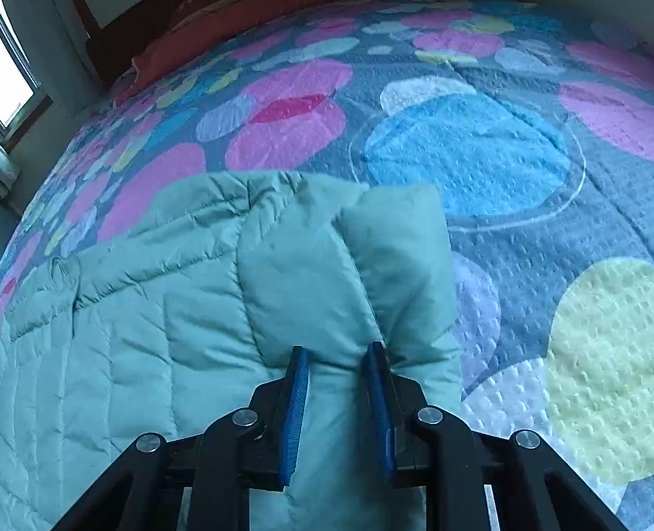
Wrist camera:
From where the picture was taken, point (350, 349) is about 0.13 metres away.
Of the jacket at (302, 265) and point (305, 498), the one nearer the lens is point (305, 498).
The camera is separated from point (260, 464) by 0.06 metres.
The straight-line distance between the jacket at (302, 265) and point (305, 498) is 0.10 metres.
